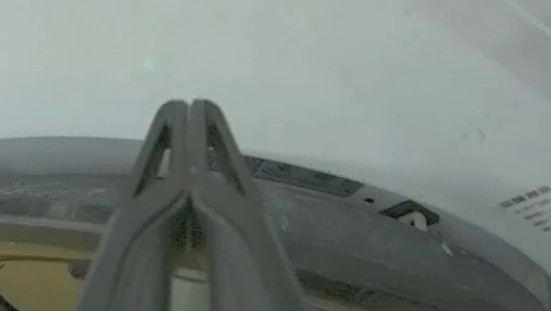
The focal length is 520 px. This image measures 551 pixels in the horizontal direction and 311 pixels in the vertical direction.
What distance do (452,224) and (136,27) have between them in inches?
6.27

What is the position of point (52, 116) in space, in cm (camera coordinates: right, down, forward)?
(-9.3, -1.6, 20.6)

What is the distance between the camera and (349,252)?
19.9cm

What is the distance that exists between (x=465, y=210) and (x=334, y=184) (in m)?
0.055

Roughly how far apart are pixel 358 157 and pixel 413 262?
0.044 meters

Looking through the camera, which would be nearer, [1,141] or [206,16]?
[206,16]

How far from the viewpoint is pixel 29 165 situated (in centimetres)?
22.9

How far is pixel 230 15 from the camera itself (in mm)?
155

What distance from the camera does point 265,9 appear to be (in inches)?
6.01

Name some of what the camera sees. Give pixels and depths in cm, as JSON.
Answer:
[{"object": "door", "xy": [405, 304], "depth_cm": 20.5}]

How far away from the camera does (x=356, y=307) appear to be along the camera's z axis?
7.99 inches

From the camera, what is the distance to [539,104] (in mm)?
185

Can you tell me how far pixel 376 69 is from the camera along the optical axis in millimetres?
170

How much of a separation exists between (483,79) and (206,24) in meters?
0.088

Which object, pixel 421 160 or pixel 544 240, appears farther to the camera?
pixel 544 240

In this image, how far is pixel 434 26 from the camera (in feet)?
0.522

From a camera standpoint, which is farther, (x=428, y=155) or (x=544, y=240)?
(x=544, y=240)

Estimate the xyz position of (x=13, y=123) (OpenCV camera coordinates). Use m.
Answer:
(-0.114, -0.013, 0.213)
